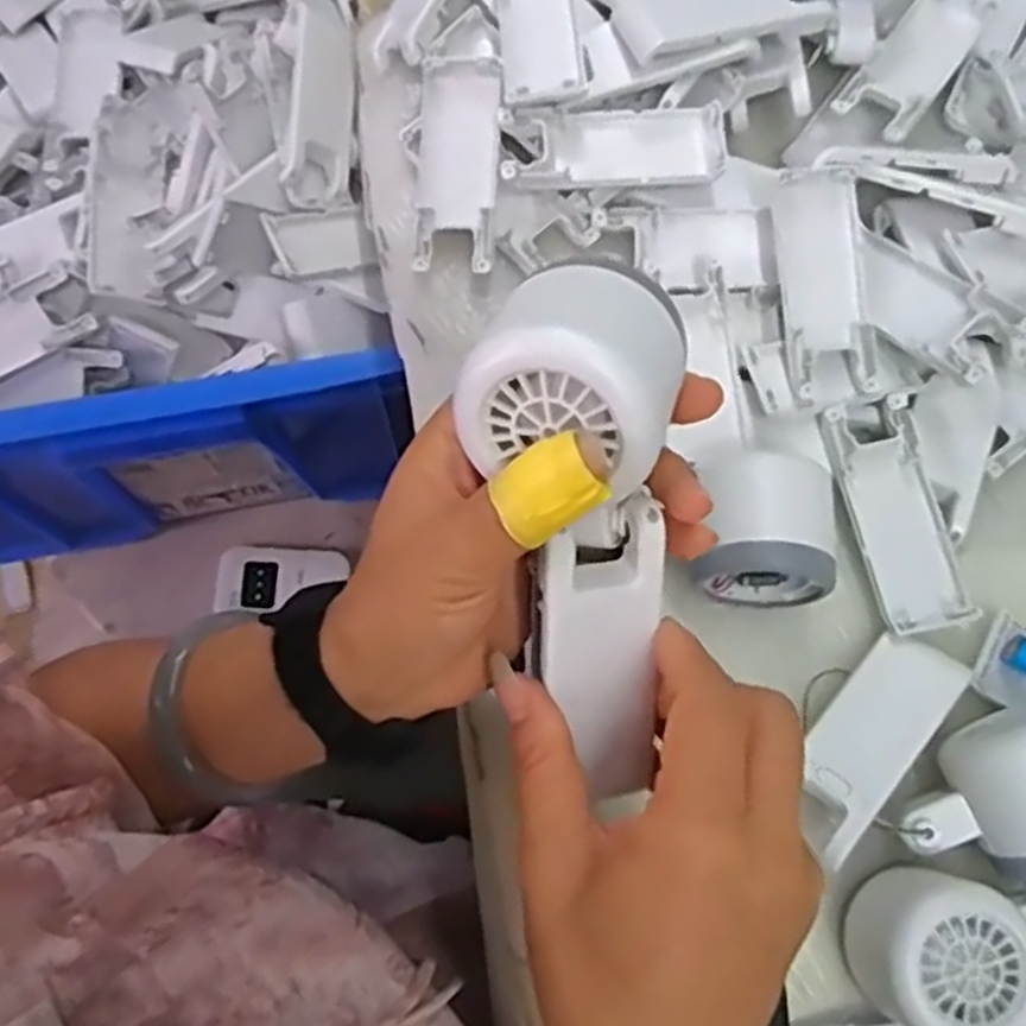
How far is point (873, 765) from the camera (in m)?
0.372
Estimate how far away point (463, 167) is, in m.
0.426
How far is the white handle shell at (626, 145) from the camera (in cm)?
43.8
